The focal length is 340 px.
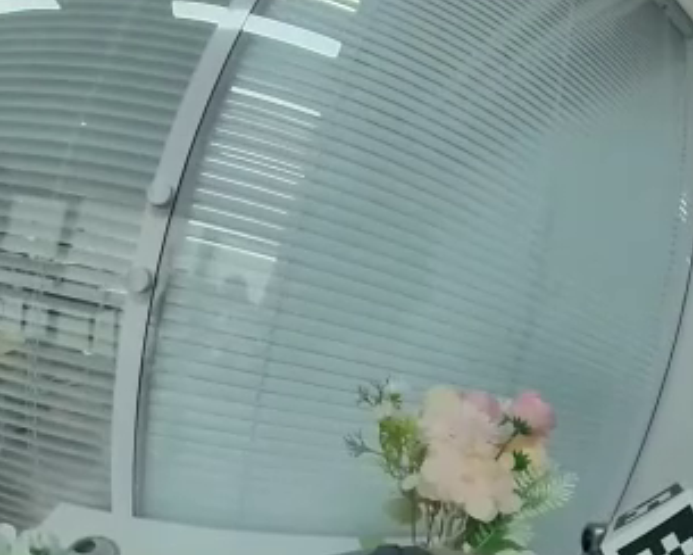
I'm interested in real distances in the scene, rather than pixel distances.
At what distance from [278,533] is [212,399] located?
0.236 meters

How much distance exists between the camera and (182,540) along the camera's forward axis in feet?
1.202

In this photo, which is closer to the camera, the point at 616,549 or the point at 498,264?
the point at 616,549

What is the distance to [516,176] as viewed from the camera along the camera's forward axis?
558mm

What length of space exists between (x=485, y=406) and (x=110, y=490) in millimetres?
516

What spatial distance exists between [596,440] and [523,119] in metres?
0.682

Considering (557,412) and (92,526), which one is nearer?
(92,526)

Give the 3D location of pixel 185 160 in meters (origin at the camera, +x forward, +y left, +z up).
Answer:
(0.439, 0.204, 0.155)

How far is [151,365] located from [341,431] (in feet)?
0.937

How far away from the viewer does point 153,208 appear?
1.402ft

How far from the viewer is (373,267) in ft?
1.645

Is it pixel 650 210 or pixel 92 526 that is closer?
pixel 92 526

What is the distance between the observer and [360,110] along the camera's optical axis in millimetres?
511

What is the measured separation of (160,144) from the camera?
0.442m

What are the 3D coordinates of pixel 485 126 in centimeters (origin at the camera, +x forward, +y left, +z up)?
(55.0, -21.9, 26.1)

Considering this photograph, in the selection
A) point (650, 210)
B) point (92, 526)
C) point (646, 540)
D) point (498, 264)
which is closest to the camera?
point (646, 540)

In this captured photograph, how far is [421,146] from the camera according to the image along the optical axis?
0.526m

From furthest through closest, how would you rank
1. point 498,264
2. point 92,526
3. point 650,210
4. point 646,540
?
point 650,210 > point 498,264 > point 92,526 > point 646,540

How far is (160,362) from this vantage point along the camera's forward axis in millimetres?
433

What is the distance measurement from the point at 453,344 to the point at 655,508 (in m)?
0.398

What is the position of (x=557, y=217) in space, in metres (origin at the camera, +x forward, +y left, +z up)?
(0.572, -0.375, 0.128)

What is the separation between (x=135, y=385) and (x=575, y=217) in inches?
30.33

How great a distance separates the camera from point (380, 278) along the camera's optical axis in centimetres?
50.2
